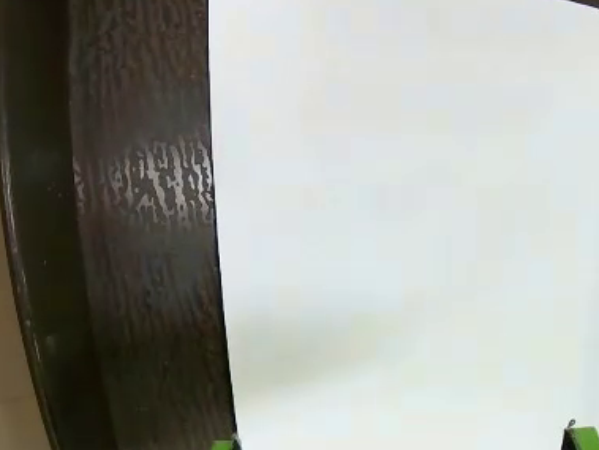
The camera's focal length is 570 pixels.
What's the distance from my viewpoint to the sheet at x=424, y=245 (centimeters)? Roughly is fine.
about 20 cm
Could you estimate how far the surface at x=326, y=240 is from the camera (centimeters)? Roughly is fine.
about 18 cm
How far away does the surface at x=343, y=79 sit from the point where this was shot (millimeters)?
about 174 mm
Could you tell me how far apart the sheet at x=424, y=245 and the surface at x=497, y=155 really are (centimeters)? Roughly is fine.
about 5 cm
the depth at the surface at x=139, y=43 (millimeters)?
about 147 mm
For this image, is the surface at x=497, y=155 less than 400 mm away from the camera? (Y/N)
Y
